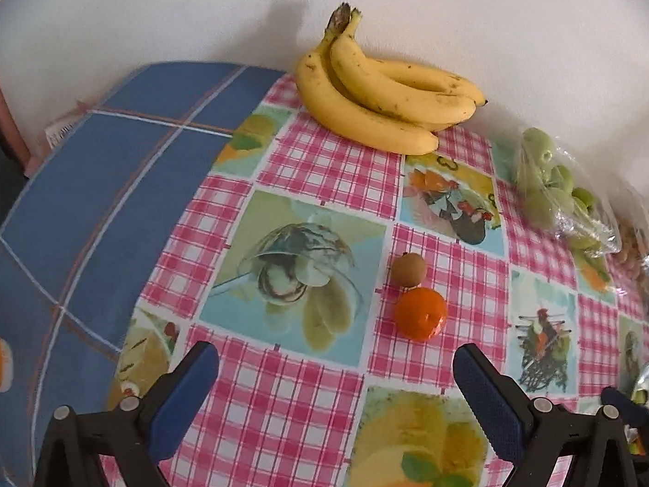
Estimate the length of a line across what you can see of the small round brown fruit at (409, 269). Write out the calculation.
Physical span: about 2.6 cm
Endpoints: (391, 269), (426, 269)
Apparent span = 426 - 391 = 35 px
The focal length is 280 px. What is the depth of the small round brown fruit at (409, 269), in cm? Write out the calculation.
Depth = focal length * physical span / apparent span = 280 * 2.6 / 35 = 20.8 cm
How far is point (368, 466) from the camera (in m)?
0.15
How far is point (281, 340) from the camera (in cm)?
17.9
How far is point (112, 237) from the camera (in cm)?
18.7
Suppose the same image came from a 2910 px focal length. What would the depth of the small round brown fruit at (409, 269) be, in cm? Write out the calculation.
Depth = focal length * physical span / apparent span = 2910 * 2.6 / 35 = 216.2 cm
